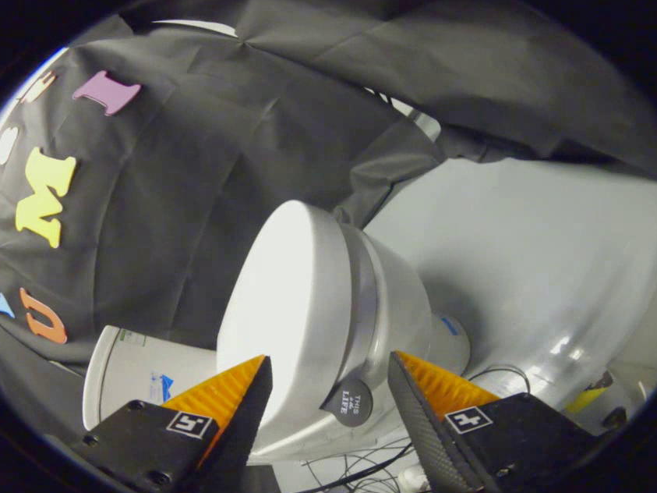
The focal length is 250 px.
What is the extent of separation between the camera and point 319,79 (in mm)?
696

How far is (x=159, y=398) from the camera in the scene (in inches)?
12.56

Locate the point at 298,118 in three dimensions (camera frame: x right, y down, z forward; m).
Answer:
(-0.117, -0.561, 0.839)

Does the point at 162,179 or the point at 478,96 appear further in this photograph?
the point at 162,179

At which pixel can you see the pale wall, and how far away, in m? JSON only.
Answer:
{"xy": [526, 254], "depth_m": 0.394}

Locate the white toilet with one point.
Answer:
[362,324]

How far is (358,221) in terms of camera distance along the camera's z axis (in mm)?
1056

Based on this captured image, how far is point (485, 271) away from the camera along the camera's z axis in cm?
47.5

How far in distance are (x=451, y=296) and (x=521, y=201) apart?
1.043 ft

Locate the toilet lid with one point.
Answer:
[281,292]

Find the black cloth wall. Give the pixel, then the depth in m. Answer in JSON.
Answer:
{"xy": [177, 200], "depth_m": 0.826}

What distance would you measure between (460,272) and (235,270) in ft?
2.832

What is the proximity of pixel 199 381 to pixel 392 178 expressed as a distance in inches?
40.12

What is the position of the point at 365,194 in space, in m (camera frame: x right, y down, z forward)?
(0.157, -0.252, 1.035)

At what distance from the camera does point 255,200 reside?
0.967m

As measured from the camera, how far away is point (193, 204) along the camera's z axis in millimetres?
863

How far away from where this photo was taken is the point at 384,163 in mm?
948

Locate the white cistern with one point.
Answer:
(128, 372)

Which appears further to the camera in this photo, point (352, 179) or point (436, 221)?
point (352, 179)

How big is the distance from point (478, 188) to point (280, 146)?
0.723 meters

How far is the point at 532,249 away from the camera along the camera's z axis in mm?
384

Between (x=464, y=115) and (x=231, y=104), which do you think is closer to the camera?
(x=464, y=115)
